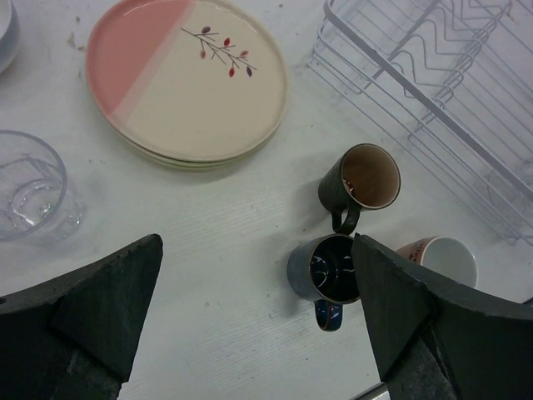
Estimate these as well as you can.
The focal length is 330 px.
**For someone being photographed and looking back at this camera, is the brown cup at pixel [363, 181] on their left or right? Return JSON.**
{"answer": "left"}

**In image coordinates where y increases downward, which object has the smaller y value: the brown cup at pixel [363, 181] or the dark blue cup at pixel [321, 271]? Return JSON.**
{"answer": "the brown cup"}

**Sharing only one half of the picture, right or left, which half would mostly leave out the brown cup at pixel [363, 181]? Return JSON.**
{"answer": "left"}

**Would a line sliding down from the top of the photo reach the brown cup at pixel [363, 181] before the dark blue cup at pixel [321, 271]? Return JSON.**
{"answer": "yes"}

